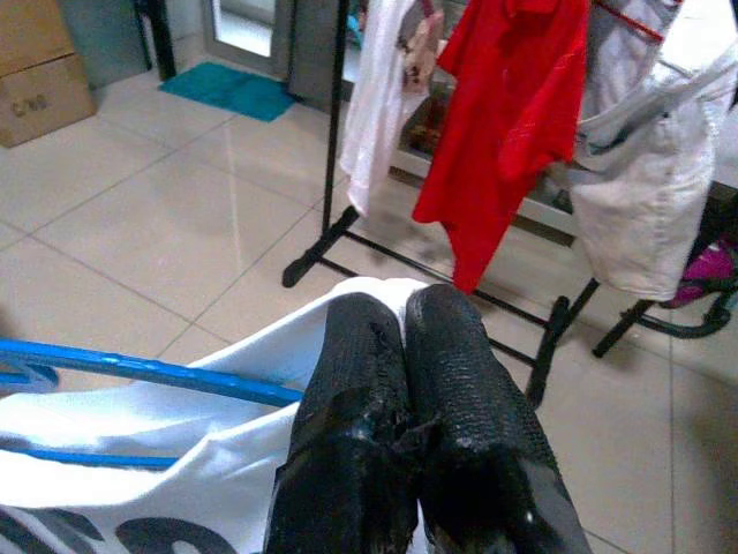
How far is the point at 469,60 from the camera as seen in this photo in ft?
2.71

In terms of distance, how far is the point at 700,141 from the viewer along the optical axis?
609 millimetres

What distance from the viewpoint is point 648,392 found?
3.370 ft

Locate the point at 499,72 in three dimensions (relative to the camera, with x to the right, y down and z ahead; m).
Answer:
(0.218, -0.333, 0.776)

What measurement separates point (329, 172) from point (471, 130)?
35.9cm

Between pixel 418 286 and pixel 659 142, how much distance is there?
704 millimetres

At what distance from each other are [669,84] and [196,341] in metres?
0.96

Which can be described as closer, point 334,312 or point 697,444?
point 334,312

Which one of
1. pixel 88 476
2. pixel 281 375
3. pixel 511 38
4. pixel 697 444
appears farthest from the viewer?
pixel 697 444

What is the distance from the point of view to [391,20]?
0.79 meters

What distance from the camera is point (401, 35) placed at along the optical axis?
74.0 cm

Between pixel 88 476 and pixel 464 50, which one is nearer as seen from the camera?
pixel 88 476

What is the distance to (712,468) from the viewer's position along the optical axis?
0.93 metres

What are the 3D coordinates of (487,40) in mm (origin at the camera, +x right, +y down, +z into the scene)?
(199, -390, 784)

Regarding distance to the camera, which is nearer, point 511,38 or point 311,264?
point 511,38

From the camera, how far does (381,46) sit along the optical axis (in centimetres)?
82.3

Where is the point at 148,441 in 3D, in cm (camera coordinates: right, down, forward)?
(-6.8, 5.3, 14.2)

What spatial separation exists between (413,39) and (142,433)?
0.72m

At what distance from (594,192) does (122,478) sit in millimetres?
777

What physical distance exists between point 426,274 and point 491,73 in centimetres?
55.0

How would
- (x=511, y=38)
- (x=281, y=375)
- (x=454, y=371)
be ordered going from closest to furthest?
(x=454, y=371)
(x=281, y=375)
(x=511, y=38)

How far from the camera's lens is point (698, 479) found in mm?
913

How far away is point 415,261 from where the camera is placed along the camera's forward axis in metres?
1.24
